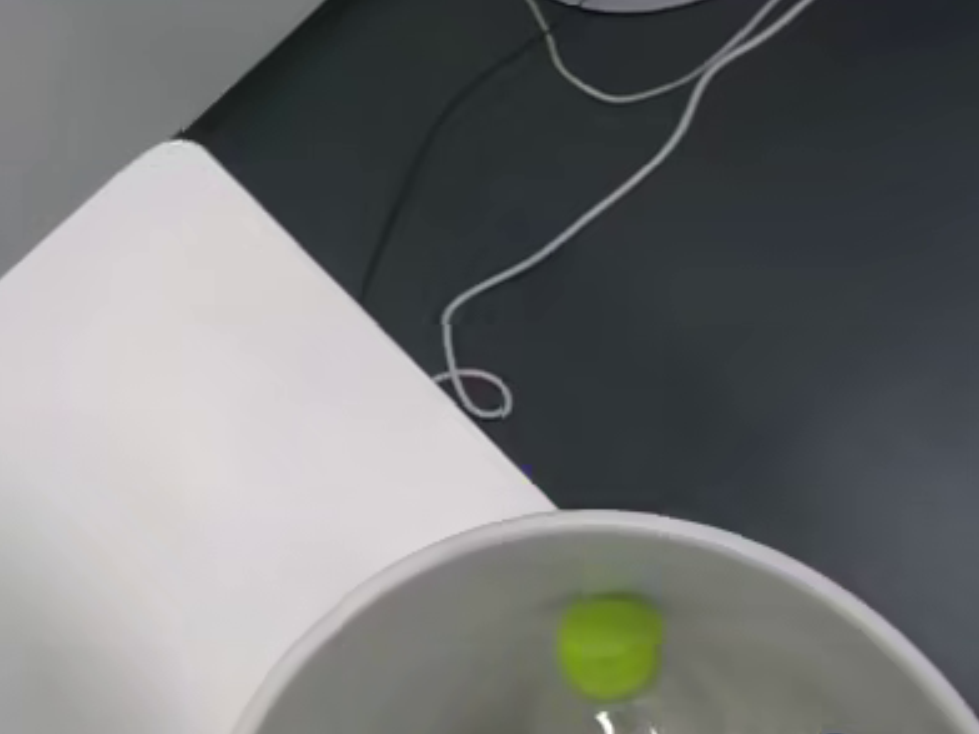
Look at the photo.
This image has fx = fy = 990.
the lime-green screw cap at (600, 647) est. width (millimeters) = 30
